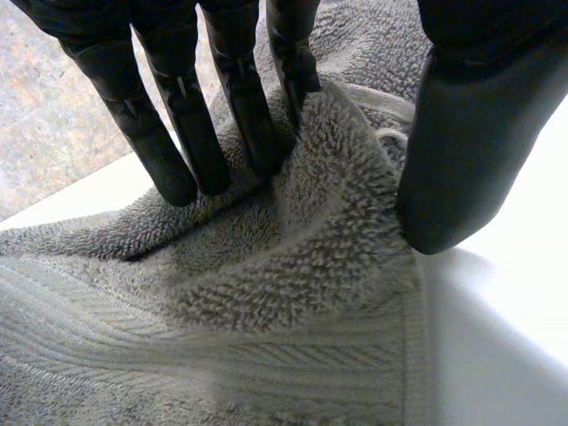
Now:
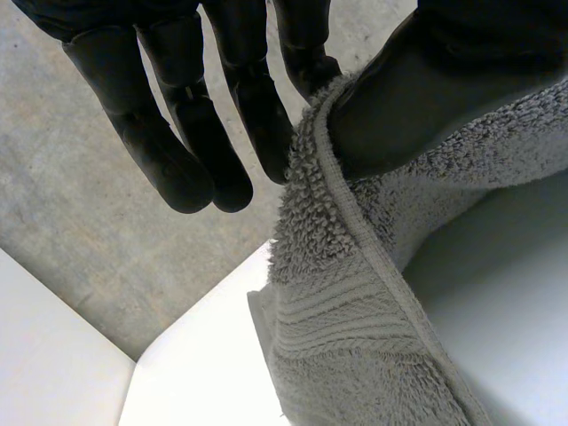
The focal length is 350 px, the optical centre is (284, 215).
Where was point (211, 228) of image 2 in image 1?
[57, 129]
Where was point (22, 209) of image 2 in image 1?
out of view
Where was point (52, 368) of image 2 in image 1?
out of view
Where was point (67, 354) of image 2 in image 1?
out of view
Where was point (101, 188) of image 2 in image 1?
out of view
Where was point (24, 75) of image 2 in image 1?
out of view
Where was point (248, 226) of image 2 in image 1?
[103, 137]
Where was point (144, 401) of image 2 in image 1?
out of view
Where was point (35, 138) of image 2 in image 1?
out of view
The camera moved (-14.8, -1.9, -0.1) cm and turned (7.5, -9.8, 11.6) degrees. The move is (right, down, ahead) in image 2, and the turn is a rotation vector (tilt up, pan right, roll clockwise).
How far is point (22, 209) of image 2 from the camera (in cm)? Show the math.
In image 1: out of view, so can't triangulate
Depth ≈ 54.9 cm
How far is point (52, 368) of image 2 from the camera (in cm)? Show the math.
In image 1: out of view, so can't triangulate
Depth ≈ 45.5 cm
